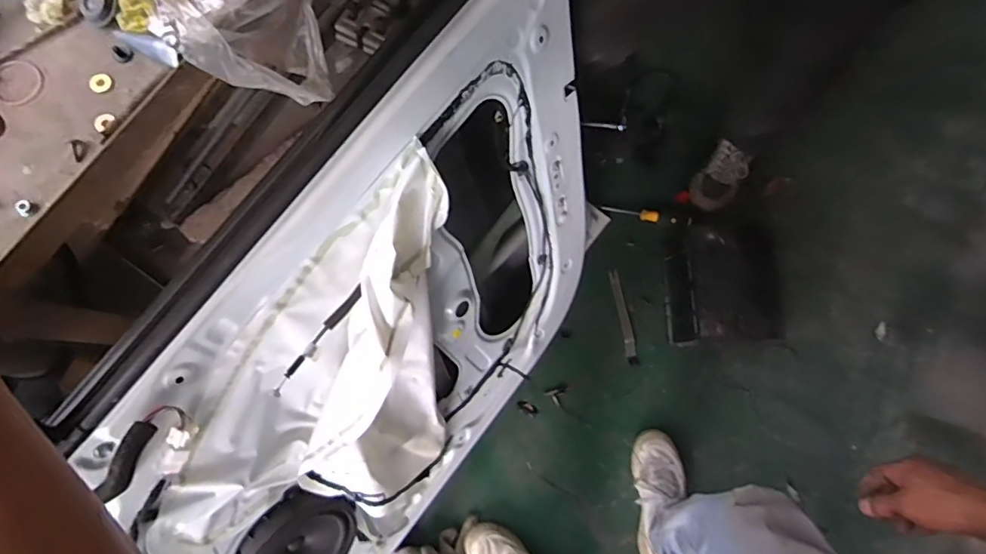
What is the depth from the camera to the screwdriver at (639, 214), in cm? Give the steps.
Edge pixels: (599, 208), (660, 218)
Actual size across the line of sight ≈ 14.3 cm
Size in pixels = √((660 - 599)² + (218 - 208)²) = 62 px
Focal length ≈ 510 px
Depth = focal length × actual size / size in pixels = 510 × 14.3 / 62 = 117.6 cm
